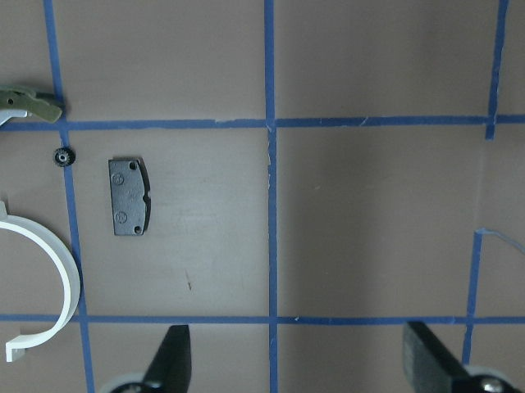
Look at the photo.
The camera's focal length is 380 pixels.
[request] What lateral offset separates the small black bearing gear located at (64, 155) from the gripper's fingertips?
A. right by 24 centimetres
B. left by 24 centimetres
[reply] B.
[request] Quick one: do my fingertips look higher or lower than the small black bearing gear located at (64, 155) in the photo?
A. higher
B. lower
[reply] B.
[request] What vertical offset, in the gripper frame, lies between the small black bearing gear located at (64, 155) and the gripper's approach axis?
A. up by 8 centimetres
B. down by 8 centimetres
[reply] A.
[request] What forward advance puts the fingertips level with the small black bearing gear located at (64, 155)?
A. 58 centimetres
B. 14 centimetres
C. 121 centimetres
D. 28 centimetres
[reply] D.
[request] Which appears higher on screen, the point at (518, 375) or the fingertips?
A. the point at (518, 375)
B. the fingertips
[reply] B.
